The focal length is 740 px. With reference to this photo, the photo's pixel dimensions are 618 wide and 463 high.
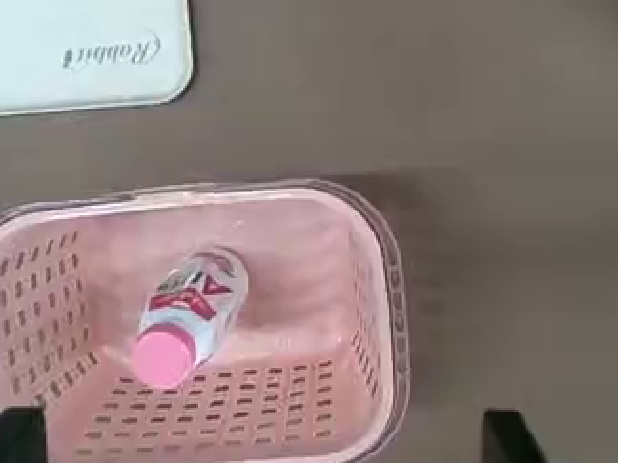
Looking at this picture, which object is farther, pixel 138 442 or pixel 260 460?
pixel 138 442

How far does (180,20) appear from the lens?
62.6 cm

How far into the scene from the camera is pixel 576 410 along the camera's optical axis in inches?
26.63

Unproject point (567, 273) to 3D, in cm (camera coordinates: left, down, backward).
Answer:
(-22.8, 3.7, -65.6)

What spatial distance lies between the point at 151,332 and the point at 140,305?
0.686 feet

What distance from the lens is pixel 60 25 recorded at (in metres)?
0.630

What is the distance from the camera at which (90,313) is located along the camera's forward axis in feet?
2.179

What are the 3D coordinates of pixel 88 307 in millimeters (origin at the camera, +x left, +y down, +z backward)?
(195, 67, -662)

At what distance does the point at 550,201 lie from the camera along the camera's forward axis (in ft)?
2.119

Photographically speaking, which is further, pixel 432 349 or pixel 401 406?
pixel 432 349

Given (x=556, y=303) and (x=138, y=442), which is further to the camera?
(x=556, y=303)

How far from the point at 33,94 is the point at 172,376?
12.45 inches

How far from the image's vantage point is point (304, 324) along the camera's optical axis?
0.665 m

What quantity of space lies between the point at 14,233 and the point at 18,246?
0.034 metres

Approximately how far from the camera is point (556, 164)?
0.641 metres

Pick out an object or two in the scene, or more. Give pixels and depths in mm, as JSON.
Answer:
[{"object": "basket", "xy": [212, 420], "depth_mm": 584}]

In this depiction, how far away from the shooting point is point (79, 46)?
633 mm

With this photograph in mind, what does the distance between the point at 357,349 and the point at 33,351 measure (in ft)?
0.840
